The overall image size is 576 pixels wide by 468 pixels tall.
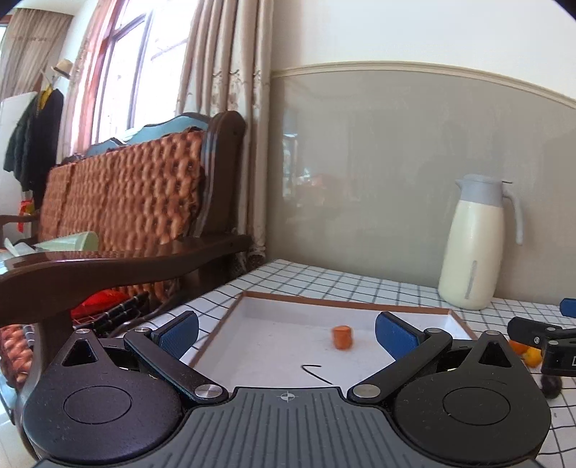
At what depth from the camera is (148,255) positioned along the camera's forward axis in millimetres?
440

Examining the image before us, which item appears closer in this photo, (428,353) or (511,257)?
(428,353)

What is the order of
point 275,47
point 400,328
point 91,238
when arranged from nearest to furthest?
point 400,328 < point 275,47 < point 91,238

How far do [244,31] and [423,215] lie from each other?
0.737m

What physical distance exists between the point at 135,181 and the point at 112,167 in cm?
23.2

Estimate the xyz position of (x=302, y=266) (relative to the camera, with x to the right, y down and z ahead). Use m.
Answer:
(0.036, 0.044, 0.699)

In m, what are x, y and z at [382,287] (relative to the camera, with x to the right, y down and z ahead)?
(0.210, 0.086, 0.571)

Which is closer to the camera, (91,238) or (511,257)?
(511,257)

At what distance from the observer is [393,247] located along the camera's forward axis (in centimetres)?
63.9

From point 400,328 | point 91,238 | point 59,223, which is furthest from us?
point 59,223

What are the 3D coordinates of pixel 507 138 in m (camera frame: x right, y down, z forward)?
(0.536, -0.272, 0.454)

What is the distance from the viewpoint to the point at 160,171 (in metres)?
0.676

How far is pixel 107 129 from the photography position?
1.463 m

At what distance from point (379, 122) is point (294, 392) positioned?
68.0 cm

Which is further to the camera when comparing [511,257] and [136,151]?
[136,151]

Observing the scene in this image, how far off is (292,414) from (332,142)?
69.3 cm

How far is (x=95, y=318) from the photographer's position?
48.3 cm

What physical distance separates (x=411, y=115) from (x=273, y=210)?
46.1cm

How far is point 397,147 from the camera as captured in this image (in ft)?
1.938

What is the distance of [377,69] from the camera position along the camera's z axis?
1.846 feet

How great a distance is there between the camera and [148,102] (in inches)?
44.22

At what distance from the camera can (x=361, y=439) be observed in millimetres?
44

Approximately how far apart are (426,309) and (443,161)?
38.5 centimetres
